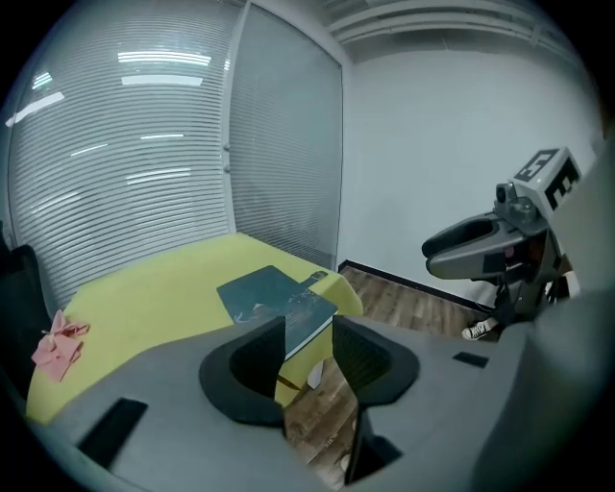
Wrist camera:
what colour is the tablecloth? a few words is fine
yellow
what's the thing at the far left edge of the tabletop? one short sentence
it's a pink piece of fabric that looks bunched or tied.
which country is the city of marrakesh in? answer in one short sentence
marrakesh is in morocco.
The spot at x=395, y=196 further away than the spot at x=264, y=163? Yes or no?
yes
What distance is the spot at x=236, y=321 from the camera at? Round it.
Looks like 19 cm.
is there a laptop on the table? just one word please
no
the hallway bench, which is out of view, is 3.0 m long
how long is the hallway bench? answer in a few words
3.0 m
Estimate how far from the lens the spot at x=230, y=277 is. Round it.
32 cm, roughly.
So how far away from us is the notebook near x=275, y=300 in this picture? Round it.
The camera is 24 cm from the notebook near x=275, y=300.
